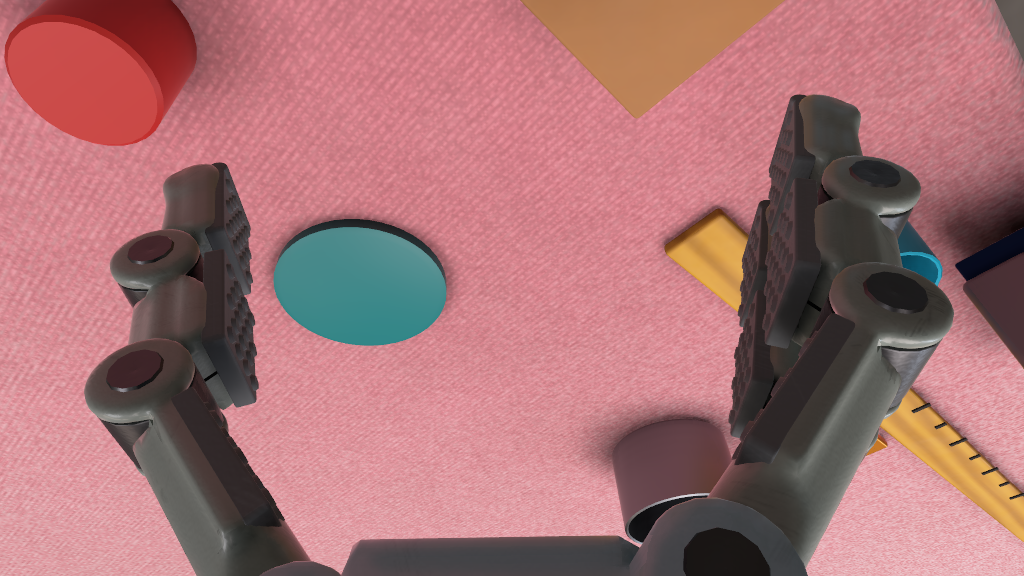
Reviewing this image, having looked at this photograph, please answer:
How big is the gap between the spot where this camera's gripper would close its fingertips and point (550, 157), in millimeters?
231

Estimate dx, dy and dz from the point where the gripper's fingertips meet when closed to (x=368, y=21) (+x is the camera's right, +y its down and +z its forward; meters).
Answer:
(-0.067, -0.107, 0.162)

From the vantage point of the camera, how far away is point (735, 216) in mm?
408

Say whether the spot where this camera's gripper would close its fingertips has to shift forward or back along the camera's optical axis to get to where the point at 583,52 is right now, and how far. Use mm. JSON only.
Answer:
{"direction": "forward", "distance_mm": 91}

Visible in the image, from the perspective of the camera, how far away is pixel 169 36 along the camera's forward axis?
0.931 ft

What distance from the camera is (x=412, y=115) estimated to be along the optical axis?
0.343 metres

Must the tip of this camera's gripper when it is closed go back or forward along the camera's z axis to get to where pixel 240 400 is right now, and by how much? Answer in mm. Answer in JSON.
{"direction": "back", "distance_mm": 34}

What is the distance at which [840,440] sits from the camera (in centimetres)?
7.3

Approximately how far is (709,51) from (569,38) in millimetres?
54

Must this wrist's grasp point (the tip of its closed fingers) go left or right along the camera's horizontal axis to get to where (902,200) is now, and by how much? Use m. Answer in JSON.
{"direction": "right", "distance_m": 0.065}

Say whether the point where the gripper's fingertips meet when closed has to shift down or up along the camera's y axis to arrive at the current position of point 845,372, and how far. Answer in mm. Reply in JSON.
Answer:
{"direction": "down", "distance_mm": 32}

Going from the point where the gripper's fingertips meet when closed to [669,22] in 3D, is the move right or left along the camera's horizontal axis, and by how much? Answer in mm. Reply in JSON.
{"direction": "right", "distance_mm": 60}

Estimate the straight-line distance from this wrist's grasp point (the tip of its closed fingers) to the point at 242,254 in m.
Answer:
0.058

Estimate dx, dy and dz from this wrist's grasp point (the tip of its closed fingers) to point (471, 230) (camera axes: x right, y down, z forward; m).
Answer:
(-0.023, -0.015, 0.260)

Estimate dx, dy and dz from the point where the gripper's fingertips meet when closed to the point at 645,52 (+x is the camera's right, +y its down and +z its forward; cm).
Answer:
(5.3, -6.6, 9.3)

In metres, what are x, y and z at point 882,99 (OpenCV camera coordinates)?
(0.208, -0.106, 0.353)

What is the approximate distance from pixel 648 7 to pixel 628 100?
0.036 metres

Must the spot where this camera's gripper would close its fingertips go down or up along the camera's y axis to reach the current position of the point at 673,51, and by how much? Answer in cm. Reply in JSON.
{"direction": "up", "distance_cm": 6.7}

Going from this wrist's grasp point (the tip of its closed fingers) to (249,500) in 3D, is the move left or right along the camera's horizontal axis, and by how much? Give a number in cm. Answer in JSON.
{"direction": "left", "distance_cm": 3.0}

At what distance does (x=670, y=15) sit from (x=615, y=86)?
3.2 cm
